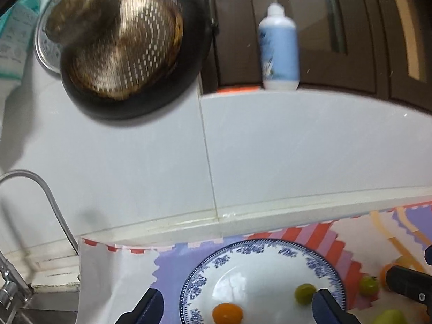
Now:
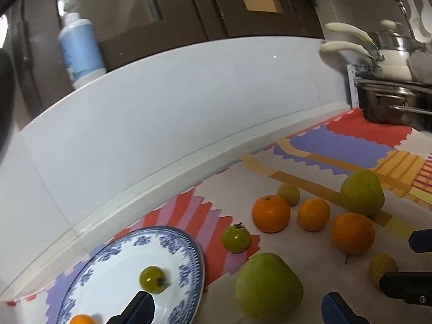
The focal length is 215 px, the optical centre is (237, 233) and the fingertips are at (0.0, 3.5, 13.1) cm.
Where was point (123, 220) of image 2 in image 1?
[267, 223]
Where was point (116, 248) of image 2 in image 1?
[259, 247]
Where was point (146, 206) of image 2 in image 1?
[291, 220]
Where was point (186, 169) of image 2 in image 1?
[331, 204]
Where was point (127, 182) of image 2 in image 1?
[284, 194]
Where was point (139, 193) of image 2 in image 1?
[289, 206]
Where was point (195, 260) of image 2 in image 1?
[340, 291]
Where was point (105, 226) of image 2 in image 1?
[250, 222]
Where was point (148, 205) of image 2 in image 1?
[292, 220]
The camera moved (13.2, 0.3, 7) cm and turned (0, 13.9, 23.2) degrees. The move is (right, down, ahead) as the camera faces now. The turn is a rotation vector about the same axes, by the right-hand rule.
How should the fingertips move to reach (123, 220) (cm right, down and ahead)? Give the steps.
Same point in image 1: (267, 223)
Lens distortion: too large to triangulate
Depth by eye ≈ 30.2 cm
Right of the camera ≈ -17.9 cm
Down from the camera ≈ -2.1 cm
From the fingertips = (right, down, depth) - fingertips = (-17.9, -2.1, 30.2) - (0.0, 3.5, 13.1) = (-17.9, -5.6, 17.1) cm
Between the fingers? no
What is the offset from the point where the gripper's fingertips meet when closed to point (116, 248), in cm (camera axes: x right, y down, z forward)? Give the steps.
Same point in image 1: (259, 247)
Lens distortion: too large to triangulate
Depth by eye ≈ 27.3 cm
Right of the camera ≈ -17.4 cm
Down from the camera ≈ 2.1 cm
From the fingertips = (right, down, depth) - fingertips = (-17.4, 2.1, 27.3) - (0.0, 3.5, 13.1) = (-17.4, -1.4, 14.2) cm
Between the fingers? no
